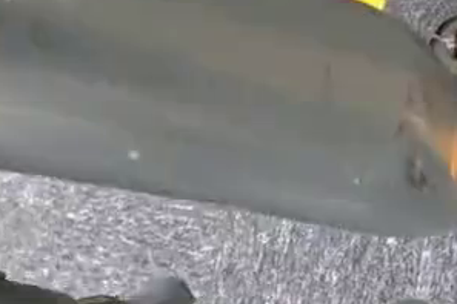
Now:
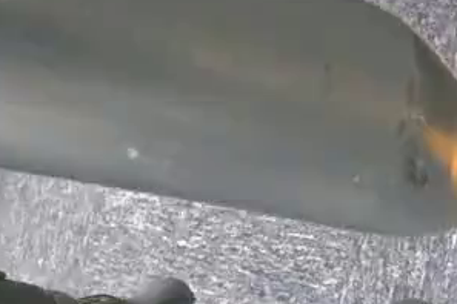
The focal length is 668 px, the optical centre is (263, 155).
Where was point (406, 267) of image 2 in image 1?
[273, 234]
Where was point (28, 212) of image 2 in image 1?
out of view
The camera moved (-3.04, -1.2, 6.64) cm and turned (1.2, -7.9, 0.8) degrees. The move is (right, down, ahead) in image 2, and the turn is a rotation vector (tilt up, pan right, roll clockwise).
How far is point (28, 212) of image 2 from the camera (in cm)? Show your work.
Match in image 1: out of view, so can't triangulate
Depth by eye ≈ 128.1 cm
